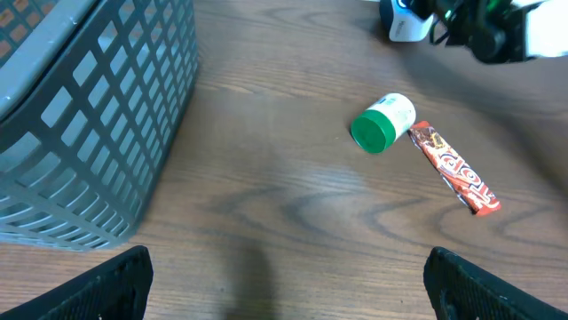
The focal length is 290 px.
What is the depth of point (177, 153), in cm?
43.9
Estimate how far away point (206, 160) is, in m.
0.437
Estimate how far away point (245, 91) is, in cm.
51.5
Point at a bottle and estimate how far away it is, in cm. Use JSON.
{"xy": [387, 119], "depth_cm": 41.9}
